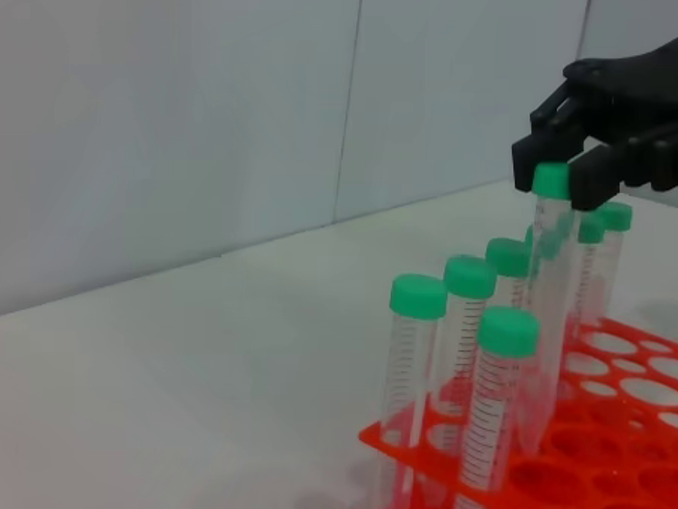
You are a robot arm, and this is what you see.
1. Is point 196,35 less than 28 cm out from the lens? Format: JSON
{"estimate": false}
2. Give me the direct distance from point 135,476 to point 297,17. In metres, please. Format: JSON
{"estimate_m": 0.370}
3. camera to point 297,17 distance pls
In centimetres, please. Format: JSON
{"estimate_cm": 65.5}
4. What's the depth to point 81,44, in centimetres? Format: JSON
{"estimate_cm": 52.6}
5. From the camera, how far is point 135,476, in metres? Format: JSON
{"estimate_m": 0.411}
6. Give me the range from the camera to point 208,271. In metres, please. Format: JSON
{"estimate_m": 0.640}
